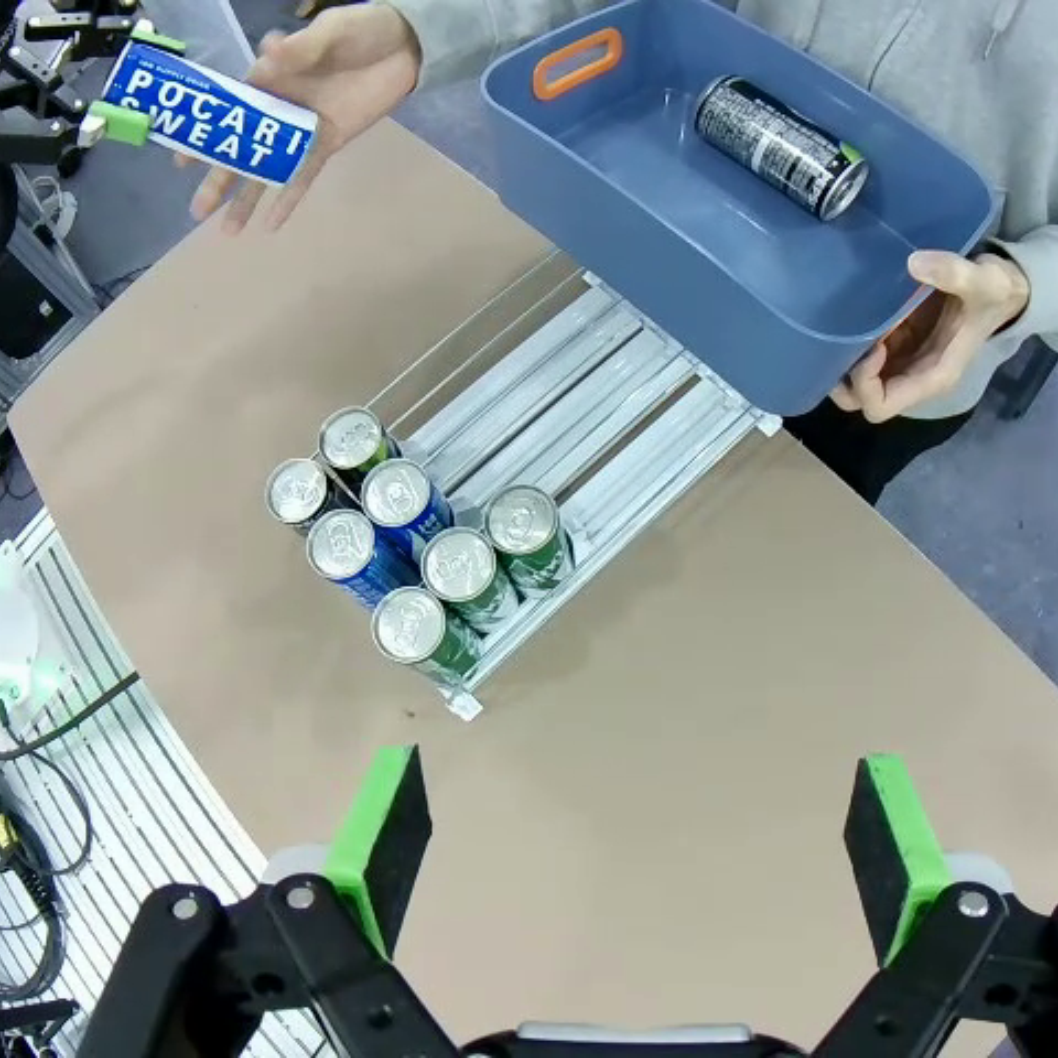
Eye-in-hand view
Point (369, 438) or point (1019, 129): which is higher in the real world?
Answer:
It's point (1019, 129).
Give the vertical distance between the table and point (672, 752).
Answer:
It's 0 cm up.
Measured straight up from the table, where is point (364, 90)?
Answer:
It's 33 cm up.
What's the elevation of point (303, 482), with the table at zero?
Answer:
It's 13 cm up.
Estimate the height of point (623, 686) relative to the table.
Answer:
It's 0 cm up.
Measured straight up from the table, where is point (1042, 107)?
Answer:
Its height is 34 cm.
